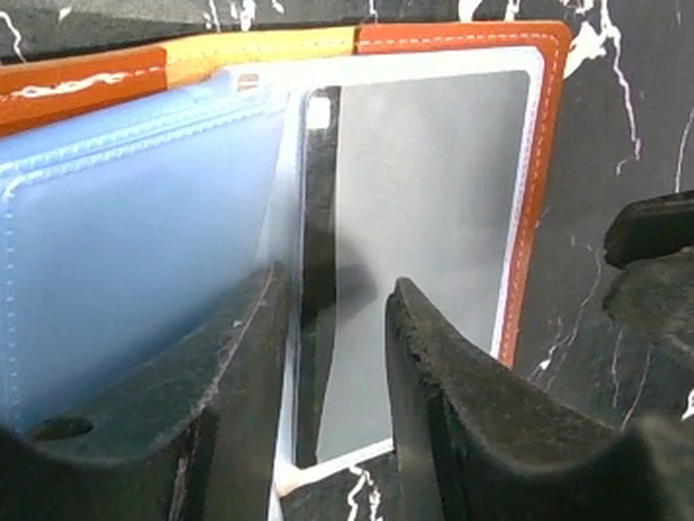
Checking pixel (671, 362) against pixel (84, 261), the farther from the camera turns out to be pixel (671, 362).
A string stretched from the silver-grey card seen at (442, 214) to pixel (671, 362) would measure 6.1 in.
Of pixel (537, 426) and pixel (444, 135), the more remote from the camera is pixel (444, 135).
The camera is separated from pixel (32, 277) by 4.3 in.
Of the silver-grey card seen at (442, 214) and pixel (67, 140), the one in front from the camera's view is pixel (67, 140).
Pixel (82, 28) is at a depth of 4.4 in.
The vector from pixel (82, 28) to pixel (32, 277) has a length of 1.5 in.
